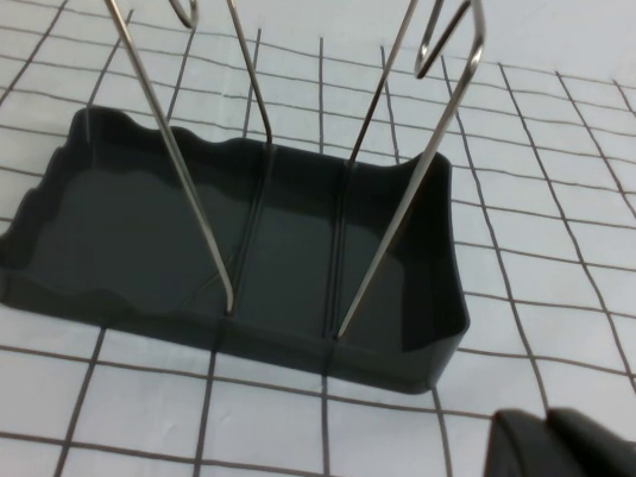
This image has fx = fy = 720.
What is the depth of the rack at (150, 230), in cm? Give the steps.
Real size ≈ 20.6 cm
Edges: (52, 157), (449, 180)
Apparent size = √((449 − 52)² + (180 − 157)²) = 398 px
Depth = focal length × real size / apparent size = 720 × 20.6 / 398 = 37.3 cm
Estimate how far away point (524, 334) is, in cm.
35.6
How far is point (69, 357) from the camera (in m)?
0.303
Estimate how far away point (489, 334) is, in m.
0.352
